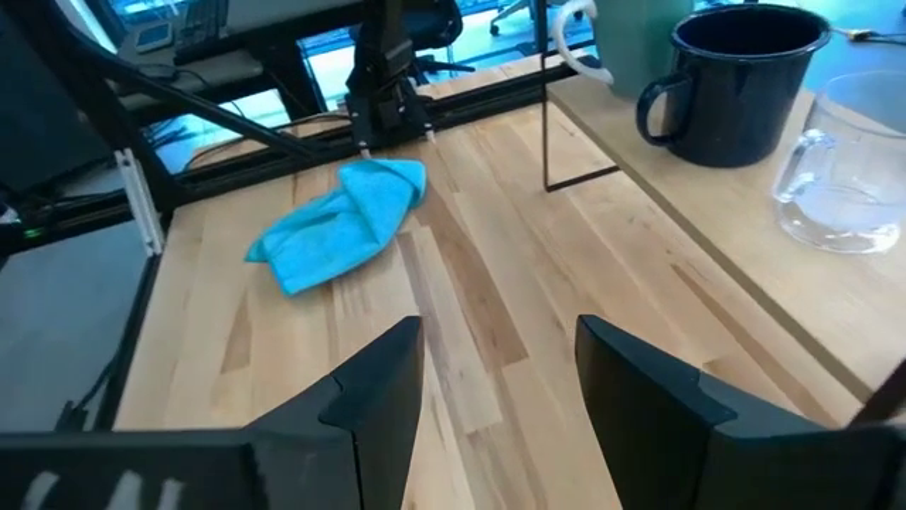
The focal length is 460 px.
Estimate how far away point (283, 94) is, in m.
1.008
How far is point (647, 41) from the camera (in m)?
0.392
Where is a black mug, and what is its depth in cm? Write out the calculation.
Location: (746, 44)
Edges: (677, 51), (790, 107)
Apparent size = sqrt((790 - 677)^2 + (107 - 51)^2) = 126 px
Physical size: about 9.0 cm
Distance = focal length * physical size / apparent size = 460 * 9.0 / 126 = 32.9 cm
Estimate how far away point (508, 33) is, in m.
3.327
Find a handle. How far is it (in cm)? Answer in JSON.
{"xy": [599, 72], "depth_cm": 44.3}
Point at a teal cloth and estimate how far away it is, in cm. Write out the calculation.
Location: (337, 231)
Edges: (277, 278), (419, 161)
Apparent size = sqrt((419 - 277)^2 + (278 - 161)^2) = 184 px
Physical size: about 25.1 cm
Distance = focal length * physical size / apparent size = 460 * 25.1 / 184 = 62.8 cm
